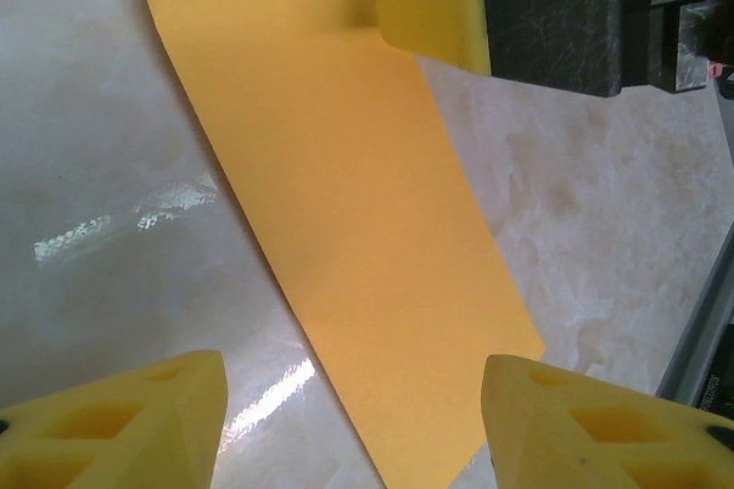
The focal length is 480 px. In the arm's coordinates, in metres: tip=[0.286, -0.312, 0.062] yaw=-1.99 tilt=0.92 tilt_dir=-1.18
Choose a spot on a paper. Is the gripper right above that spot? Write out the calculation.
Paper: at (319, 117)
Going straight down, the gripper lands at: (239, 348)
Gap right in the picture ~ 0.023 m
Gap up in the picture ~ 0.068 m
Picture right, in the arm's axes = (cos(yaw), sin(yaw)) = (cos(-1.99), sin(-1.99)) = (-0.407, -0.913)
Picture up, in the arm's axes = (-sin(yaw), cos(yaw)) = (0.913, -0.407)
Move = gap right * picture right + gap up * picture up = 0.023 * (-0.407, -0.913) + 0.068 * (0.913, -0.407) = (0.053, -0.049) m
Goal = tip + move = (0.286, -0.312) + (0.053, -0.049) = (0.339, -0.361) m
Length of the move = sqrt(0.053**2 + (-0.049)**2) = 0.072 m
Lined up (within 0.02 m)? 0.072 >= 0.02, so no
